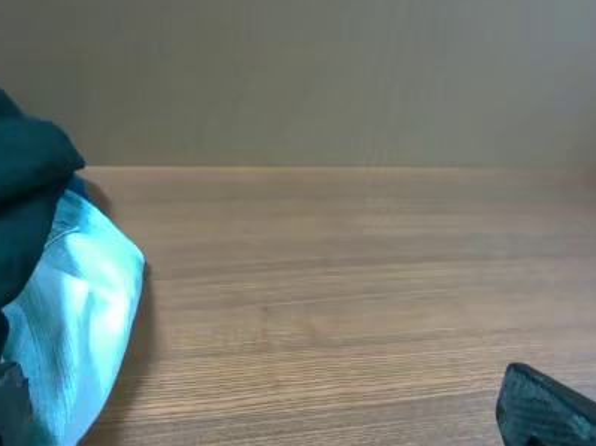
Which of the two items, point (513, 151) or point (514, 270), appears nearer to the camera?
point (514, 270)

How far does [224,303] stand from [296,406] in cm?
10.9

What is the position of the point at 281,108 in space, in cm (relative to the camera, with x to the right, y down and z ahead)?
(-2.1, -14.2, 59.9)

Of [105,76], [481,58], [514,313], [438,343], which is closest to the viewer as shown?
[438,343]

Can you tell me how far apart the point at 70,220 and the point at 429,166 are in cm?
48.7

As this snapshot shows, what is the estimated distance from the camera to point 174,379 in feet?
1.023

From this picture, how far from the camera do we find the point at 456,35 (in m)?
0.594

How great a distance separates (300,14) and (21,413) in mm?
529

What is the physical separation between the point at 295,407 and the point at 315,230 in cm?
22.4

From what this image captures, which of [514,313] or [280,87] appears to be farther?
[280,87]

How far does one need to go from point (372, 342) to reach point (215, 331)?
0.383 feet

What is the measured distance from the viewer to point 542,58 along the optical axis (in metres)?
0.636

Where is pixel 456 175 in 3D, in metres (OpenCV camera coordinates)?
(0.215, -0.065, 0.674)

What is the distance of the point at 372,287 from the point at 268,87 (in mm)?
285

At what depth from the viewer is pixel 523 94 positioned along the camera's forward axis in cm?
66.1

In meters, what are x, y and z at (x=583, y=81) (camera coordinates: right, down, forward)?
(0.383, -0.191, 0.668)

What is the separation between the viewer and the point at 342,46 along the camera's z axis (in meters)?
0.572

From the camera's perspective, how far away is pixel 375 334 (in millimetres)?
374

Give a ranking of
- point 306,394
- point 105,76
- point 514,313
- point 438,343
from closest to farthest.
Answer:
point 306,394
point 438,343
point 514,313
point 105,76

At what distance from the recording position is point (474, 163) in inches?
27.83

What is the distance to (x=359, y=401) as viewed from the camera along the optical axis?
31.6 centimetres

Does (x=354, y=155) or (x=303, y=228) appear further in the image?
(x=354, y=155)

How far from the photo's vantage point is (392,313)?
0.398m
